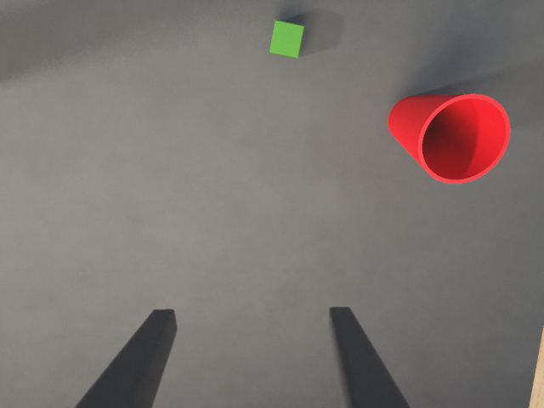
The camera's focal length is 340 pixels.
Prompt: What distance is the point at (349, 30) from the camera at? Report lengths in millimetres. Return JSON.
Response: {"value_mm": 318}

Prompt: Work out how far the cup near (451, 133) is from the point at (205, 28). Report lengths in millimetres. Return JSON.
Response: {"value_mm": 246}

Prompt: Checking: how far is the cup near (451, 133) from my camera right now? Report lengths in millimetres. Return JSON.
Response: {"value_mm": 311}

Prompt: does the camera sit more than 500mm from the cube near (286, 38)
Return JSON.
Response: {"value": false}

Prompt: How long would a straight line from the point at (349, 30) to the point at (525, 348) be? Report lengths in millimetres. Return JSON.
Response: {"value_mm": 465}

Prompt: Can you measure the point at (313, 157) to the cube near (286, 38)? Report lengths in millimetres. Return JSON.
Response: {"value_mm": 119}

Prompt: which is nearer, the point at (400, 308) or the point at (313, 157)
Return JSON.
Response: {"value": "point at (313, 157)"}

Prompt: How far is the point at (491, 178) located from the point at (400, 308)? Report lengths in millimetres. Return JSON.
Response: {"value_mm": 189}

